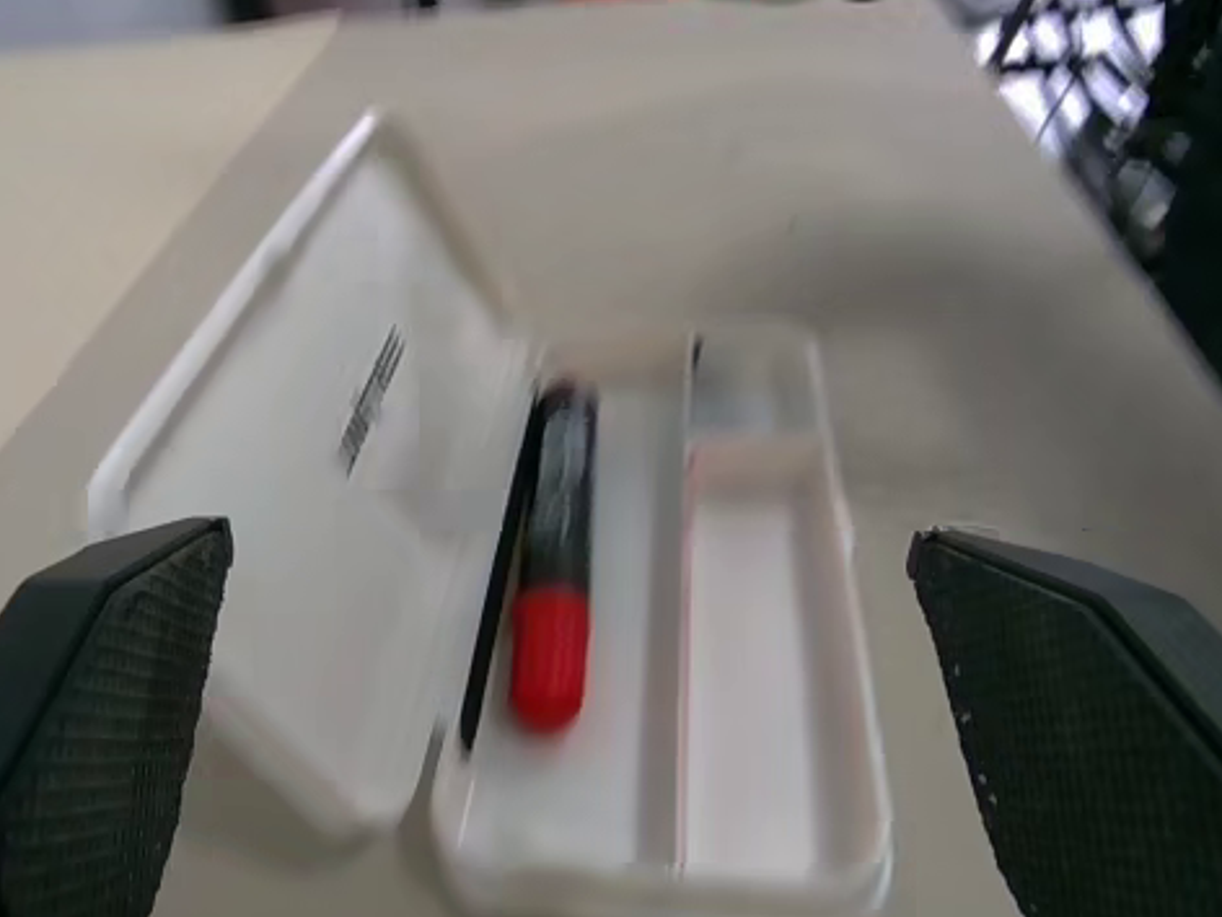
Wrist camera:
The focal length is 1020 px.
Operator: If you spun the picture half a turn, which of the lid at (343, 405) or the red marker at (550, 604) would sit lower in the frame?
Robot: the lid
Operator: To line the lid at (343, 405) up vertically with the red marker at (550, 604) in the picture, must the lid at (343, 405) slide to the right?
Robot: yes
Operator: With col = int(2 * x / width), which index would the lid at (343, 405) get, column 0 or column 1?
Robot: column 0
